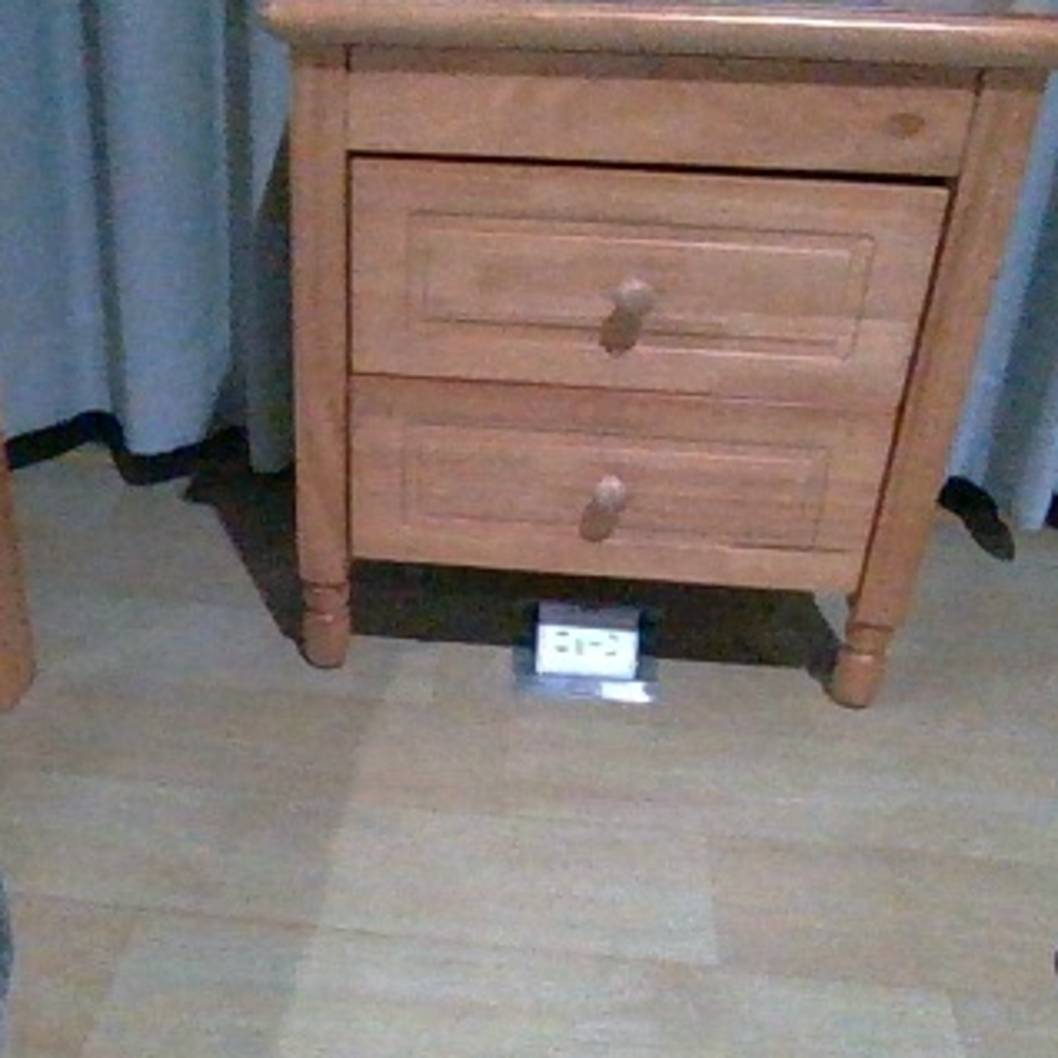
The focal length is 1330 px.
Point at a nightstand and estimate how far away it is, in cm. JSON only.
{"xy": [653, 244], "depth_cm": 83.9}
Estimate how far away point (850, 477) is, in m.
0.894
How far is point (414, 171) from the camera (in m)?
0.832
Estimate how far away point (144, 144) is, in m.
1.083
